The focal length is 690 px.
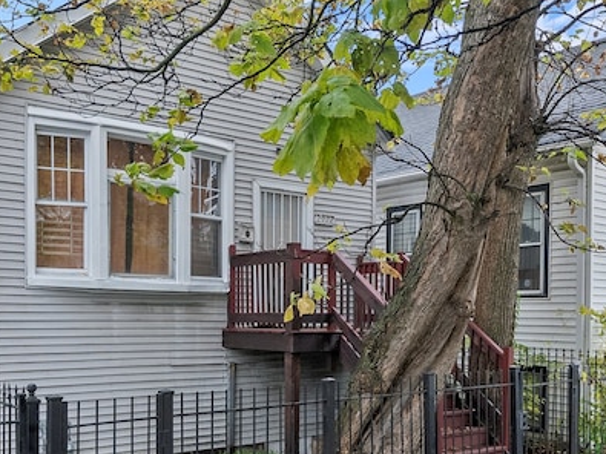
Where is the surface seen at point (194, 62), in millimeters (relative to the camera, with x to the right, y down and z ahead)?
(-1550, -2346, 9749)

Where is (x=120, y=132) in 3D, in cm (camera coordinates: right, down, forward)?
(-237, -122, 887)

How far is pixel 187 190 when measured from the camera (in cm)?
929

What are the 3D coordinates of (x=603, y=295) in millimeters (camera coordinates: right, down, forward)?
(4700, 1067, 10913)

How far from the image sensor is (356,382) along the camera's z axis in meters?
7.06

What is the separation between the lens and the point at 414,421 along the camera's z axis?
22.3 feet

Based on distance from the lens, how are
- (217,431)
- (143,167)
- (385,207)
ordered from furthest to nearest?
(385,207), (217,431), (143,167)

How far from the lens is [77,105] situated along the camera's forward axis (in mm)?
8583

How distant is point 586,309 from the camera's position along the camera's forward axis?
9546mm

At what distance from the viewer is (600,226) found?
11.0 m

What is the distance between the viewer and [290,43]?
513 centimetres

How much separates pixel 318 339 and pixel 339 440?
6.65 feet

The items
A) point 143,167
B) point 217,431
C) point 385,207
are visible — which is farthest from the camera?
point 385,207

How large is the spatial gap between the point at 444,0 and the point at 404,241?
10.5 metres

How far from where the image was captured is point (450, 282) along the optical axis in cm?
669

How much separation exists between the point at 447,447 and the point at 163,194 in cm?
427

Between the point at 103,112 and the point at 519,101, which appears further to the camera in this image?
the point at 103,112

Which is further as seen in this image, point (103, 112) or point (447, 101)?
point (103, 112)

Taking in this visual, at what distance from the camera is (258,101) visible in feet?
33.9

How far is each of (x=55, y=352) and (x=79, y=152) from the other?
2.50 m

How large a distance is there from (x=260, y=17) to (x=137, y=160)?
350 centimetres

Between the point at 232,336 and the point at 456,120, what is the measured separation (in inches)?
180

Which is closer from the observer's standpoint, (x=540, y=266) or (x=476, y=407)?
(x=476, y=407)
